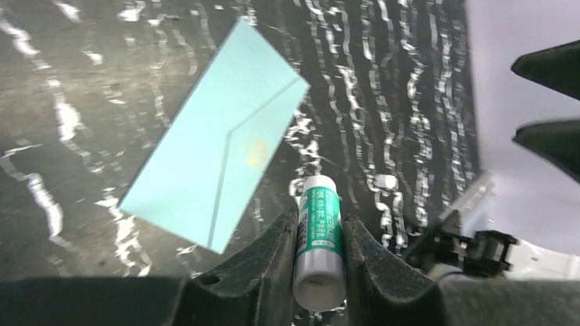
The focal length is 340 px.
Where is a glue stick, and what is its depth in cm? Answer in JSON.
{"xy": [318, 279], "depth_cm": 11.4}
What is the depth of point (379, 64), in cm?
50.6
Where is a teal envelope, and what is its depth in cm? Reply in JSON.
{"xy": [189, 193], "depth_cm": 32.1}
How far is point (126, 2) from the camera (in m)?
0.273
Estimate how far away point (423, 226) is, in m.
0.639
